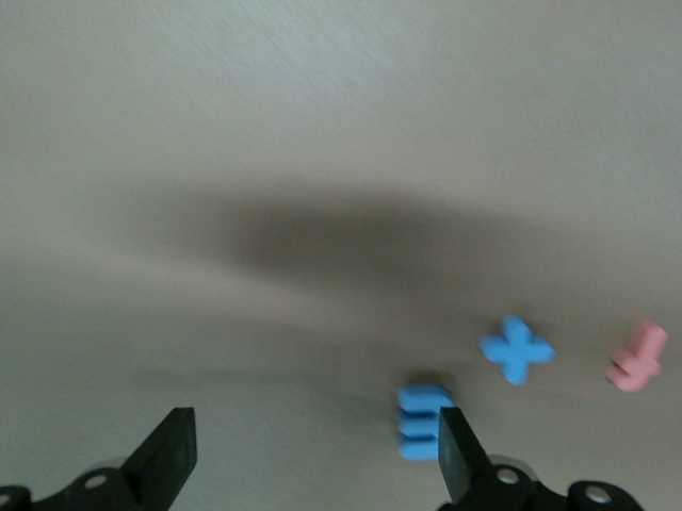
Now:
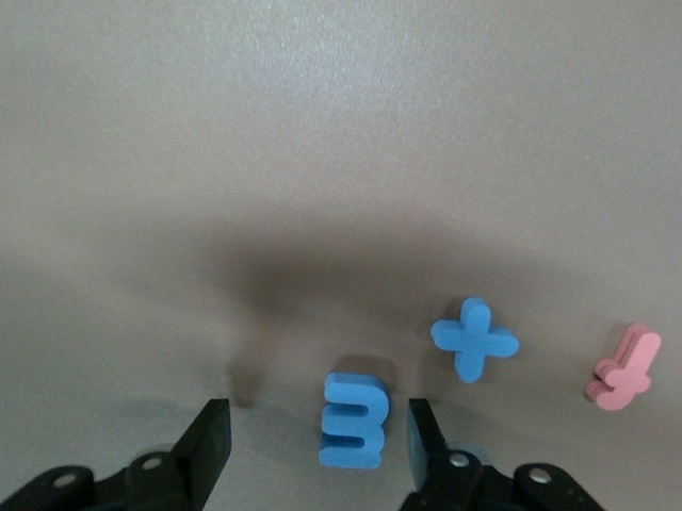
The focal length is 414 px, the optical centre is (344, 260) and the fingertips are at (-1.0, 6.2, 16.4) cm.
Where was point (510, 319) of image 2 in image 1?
[543, 329]
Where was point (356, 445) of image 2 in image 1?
[430, 442]
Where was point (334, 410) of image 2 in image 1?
[410, 416]
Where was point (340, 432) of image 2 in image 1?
[416, 432]
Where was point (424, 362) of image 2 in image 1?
[476, 369]
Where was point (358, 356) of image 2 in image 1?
[422, 370]
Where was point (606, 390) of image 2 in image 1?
[624, 375]
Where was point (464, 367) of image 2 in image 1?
[510, 372]
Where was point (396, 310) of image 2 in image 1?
[451, 332]
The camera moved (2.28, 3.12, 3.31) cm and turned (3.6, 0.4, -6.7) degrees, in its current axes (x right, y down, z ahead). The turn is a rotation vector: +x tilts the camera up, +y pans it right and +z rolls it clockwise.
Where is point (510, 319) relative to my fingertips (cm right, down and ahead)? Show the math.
Match in image 1: (543, 329)
Lens distortion: small
Without the rotation = (543, 329) rotated by (-3.6, -0.4, 6.7) degrees = (531, 379)
Parallax in y = 379 − 319 = 60 px
Pixels from centre = 379 − 260 = 119 px
Depth = (focal length × move down − pixels from centre × move ahead) / parallax = (414 × 3.12 − 119 × 3.31) / 60 = (1291.68 − 393.89) / 60 = 897.79 / 60 = 15.0 cm
Right of the camera = (x − centre x) × depth / focal length = (510 − 344) × 15.0 / 414 = 6.0 cm
Down from the camera = (y − centre y) × depth / focal length = (319 − 260) × 15.0 / 414 = 2.1 cm
Offset = (right, down, depth) − fingertips = (6.0, 2.1, 15.0) − (-1.0, 6.2, 16.4) = (7.0, -4.1, -1.4) cm
Between the fingers? no
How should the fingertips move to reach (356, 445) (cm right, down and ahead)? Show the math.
Match in image 1: (430, 442)
Lens distortion: small
Without the rotation = (430, 442) rotated by (-3.6, -0.4, 6.7) degrees = (406, 483)
Parallax in x = 406 − 356 = 50 px
Pixels from centre = 406 − 344 = 62 px
Depth = (focal length × move right − pixels from centre × move ahead) / parallax = (414 × 2.28 − 62 × 3.31) / 50 = (943.92 − 205.22) / 50 = 738.7 / 50 = 14.8 cm
Right of the camera = (x − centre x) × depth / focal length = (356 − 344) × 14.8 / 414 = 0.4 cm
Down from the camera = (y − centre y) × depth / focal length = (445 − 260) × 14.8 / 414 = 6.6 cm
Offset = (right, down, depth) − fingertips = (0.4, 6.6, 14.8) − (-1.0, 6.2, 16.4) = (1.4, 0.4, -1.6) cm
Between the fingers? yes
